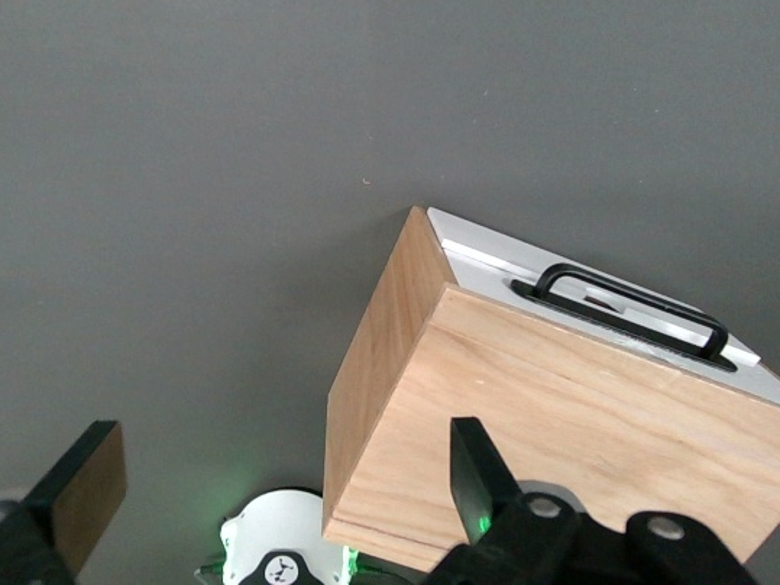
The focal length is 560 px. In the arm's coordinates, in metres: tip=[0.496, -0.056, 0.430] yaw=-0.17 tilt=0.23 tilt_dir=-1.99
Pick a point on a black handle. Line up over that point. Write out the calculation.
Black handle: at (540, 291)
Going straight down, the gripper lands at: (337, 172)
Gap right in the image ≈ 0.167 m
Gap up in the image ≈ -0.068 m
Image right, in the arm's axes = (cos(yaw), sin(yaw)) = (cos(-0.17), sin(-0.17)) = (0.986, -0.169)
Image up, in the arm's axes = (-sin(yaw), cos(yaw)) = (0.169, 0.986)
Move = gap right × image right + gap up × image up = 0.167 × (0.986, -0.169) + (-0.068) × (0.169, 0.986) = (0.153, -0.095) m
Target = tip + move = (0.496, -0.056) + (0.153, -0.095) = (0.649, -0.151) m
Distance to move = √(0.153² + (-0.095)²) = 0.180 m
Lined up before moving (within 0.02 m)? 0.180 ≥ 0.02, so no
